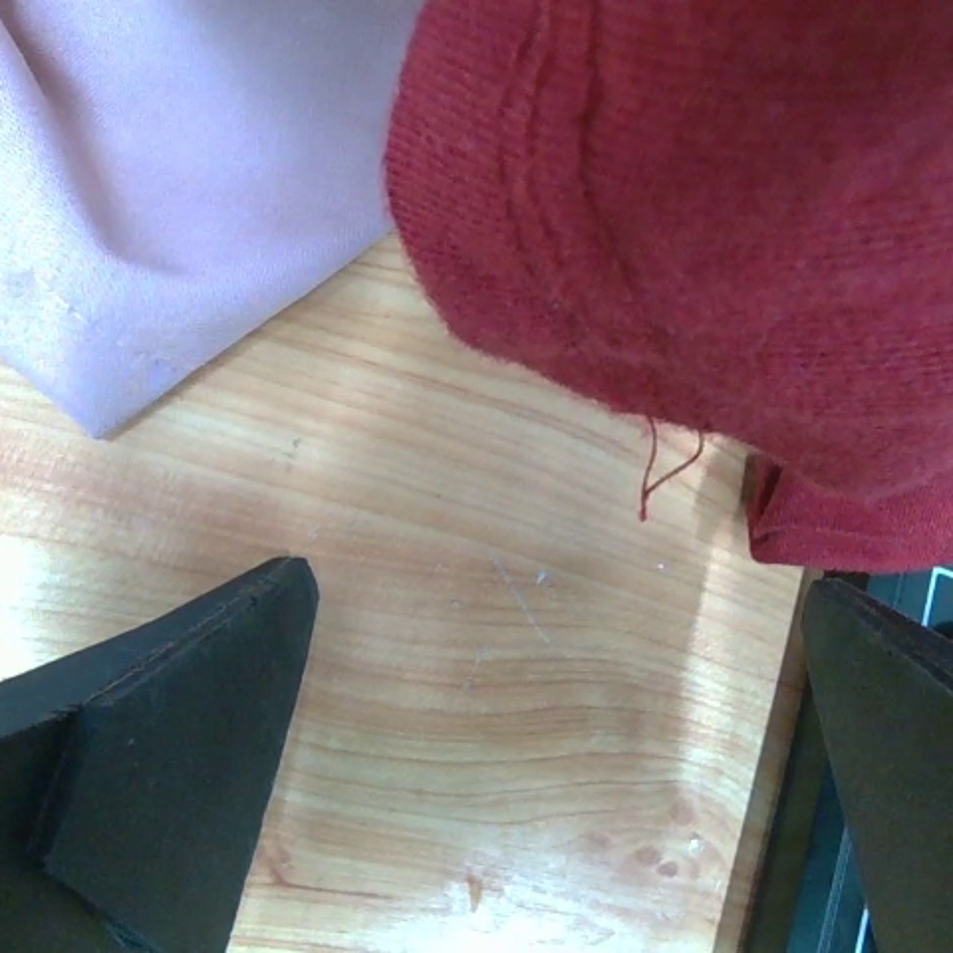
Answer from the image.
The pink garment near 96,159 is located 0.101 m from the end effector's fingertips.
